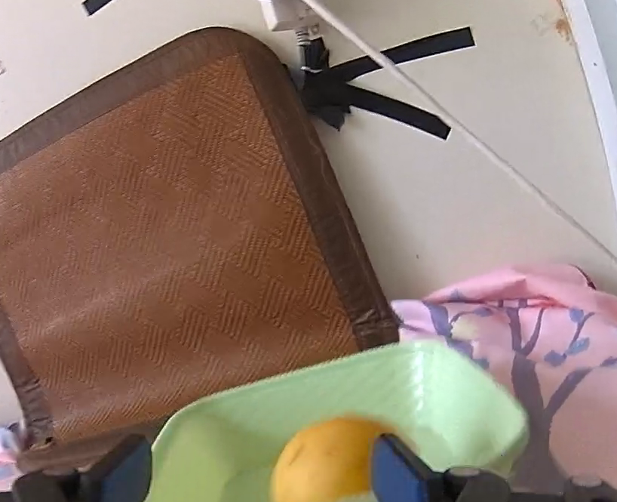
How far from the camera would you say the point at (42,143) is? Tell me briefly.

I'd say 48.9 cm.

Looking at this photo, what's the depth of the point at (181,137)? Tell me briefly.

The point at (181,137) sits about 48.1 cm away.

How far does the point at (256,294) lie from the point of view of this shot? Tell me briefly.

It's roughly 48.8 cm from the lens.

